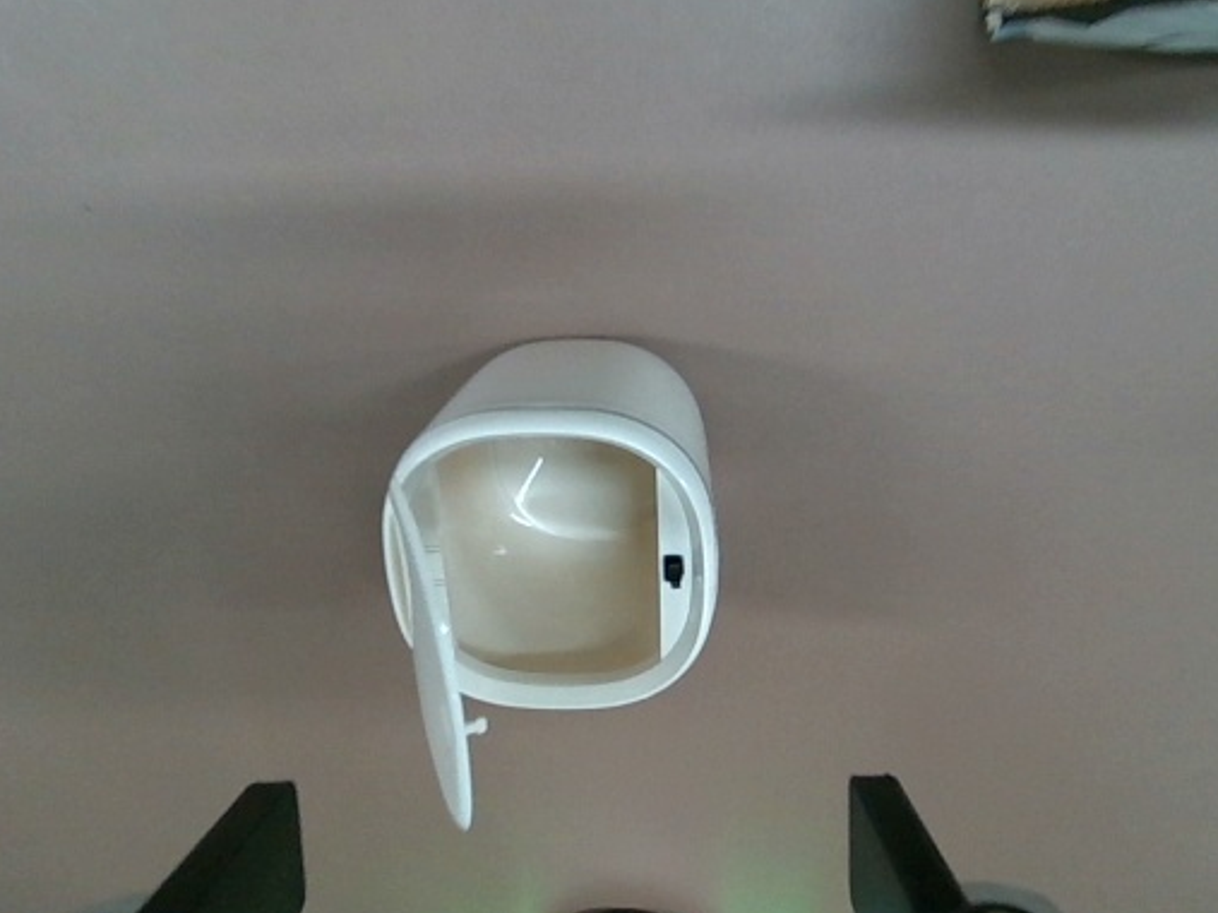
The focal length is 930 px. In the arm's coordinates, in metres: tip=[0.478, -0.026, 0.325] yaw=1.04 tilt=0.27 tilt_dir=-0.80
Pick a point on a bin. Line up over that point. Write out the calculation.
Bin: pixel (560, 524)
Spot straight below the gripper: (670, 309)
Offset right in the picture ~ -0.060 m
Offset up in the picture ~ -0.114 m
Picture right, in the arm's axes = (cos(yaw), sin(yaw)) = (cos(1.04), sin(1.04)) = (0.506, 0.862)
Picture up, in the arm's axes = (-sin(yaw), cos(yaw)) = (-0.862, 0.506)
Move = offset right * picture right + offset up * picture up = -0.060 * (0.506, 0.862) + (-0.114) * (-0.862, 0.506) = (0.068, -0.109) m
New position = tip + move = (0.478, -0.026) + (0.068, -0.109) = (0.546, -0.135) m
Distance to move = sqrt(0.068**2 + (-0.109)**2) = 0.128 m
Already lined up (within 0.02 m)? 0.128 >= 0.02, so no
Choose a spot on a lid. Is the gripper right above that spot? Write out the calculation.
Lid: pixel (438, 666)
Spot straight below the gripper: (670, 309)
Offset right in the picture ~ -0.081 m
Offset up in the picture ~ -0.095 m
Picture right, in the arm's axes = (cos(yaw), sin(yaw)) = (cos(1.04), sin(1.04)) = (0.506, 0.862)
Picture up, in the arm's axes = (-sin(yaw), cos(yaw)) = (-0.862, 0.506)
Move = offset right * picture right + offset up * picture up = -0.081 * (0.506, 0.862) + (-0.095) * (-0.862, 0.506) = (0.041, -0.118) m
New position = tip + move = (0.478, -0.026) + (0.041, -0.118) = (0.519, -0.144) m
Distance to move = sqrt(0.041**2 + (-0.118)**2) = 0.125 m
Lined up (within 0.02 m)? 0.125 >= 0.02, so no
